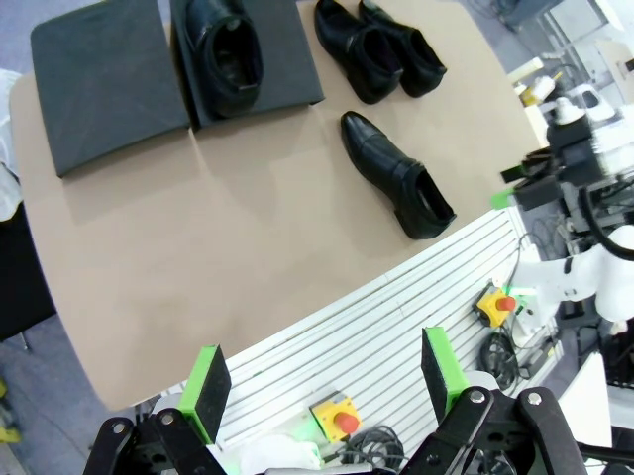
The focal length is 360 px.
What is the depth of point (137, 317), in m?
0.475
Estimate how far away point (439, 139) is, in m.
0.730
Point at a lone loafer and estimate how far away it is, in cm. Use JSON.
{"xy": [397, 178], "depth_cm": 58.1}
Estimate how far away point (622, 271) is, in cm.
56.3
